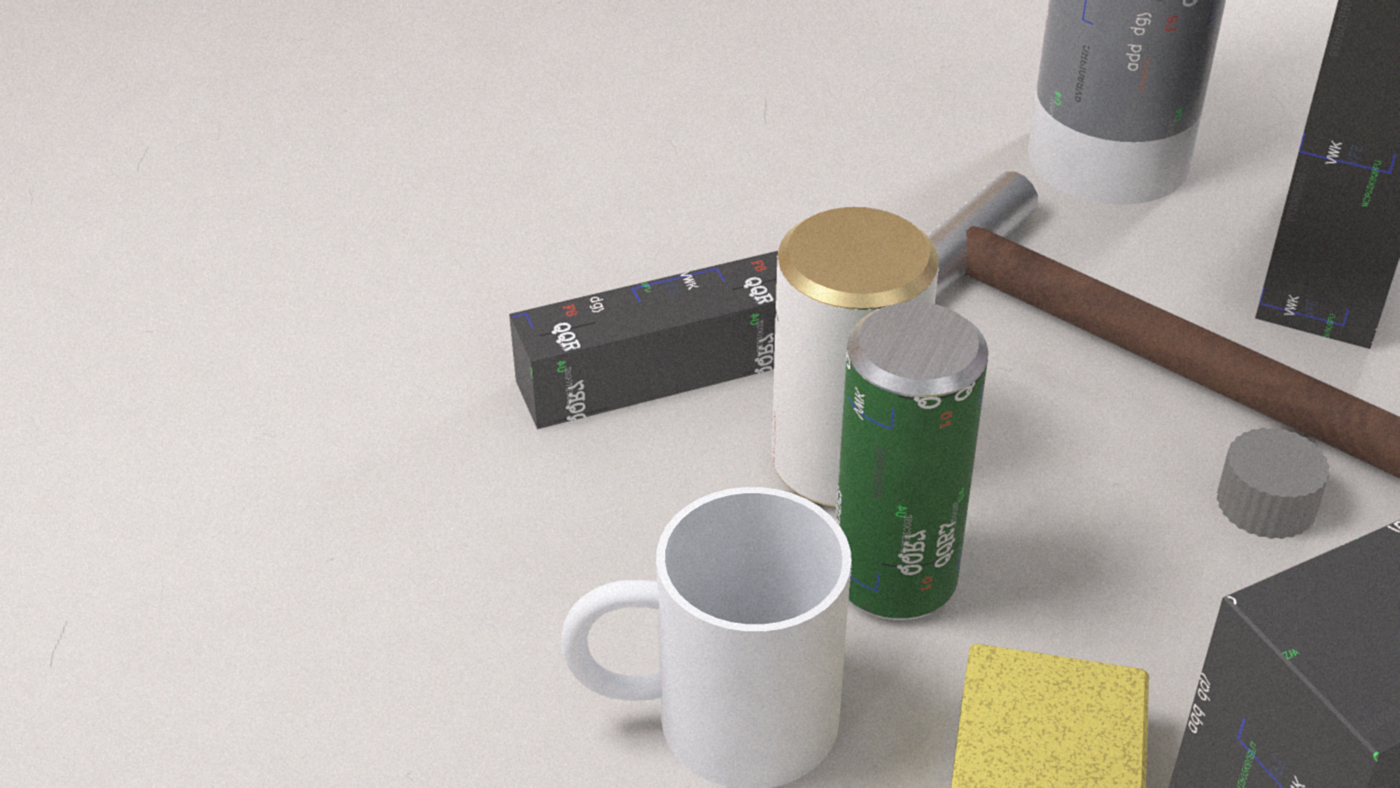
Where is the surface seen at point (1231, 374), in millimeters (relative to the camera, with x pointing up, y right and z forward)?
(9, 245, 840)

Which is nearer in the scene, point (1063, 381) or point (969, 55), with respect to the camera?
point (1063, 381)

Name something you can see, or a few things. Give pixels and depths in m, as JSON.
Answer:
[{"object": "can", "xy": [908, 455], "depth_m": 0.688}, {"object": "cap", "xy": [1272, 483], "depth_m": 0.779}]

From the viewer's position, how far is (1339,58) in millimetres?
795

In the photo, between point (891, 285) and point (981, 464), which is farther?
point (981, 464)

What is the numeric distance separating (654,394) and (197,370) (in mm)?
222

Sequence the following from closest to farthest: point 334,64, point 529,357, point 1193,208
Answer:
point 529,357
point 1193,208
point 334,64

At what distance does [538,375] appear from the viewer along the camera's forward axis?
0.821m

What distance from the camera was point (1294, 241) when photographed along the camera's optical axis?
2.827 ft

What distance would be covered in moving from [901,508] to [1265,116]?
17.77 inches

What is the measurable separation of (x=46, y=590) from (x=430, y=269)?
258 millimetres

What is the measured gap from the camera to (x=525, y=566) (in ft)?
2.561

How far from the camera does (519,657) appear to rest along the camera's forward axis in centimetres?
74.4

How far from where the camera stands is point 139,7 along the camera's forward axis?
1.126m

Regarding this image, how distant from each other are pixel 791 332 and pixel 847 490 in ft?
0.239

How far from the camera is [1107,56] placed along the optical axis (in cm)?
91.4

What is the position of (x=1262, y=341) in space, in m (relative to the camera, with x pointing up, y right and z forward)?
(0.026, 0.274, 0.887)

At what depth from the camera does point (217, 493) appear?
0.814m
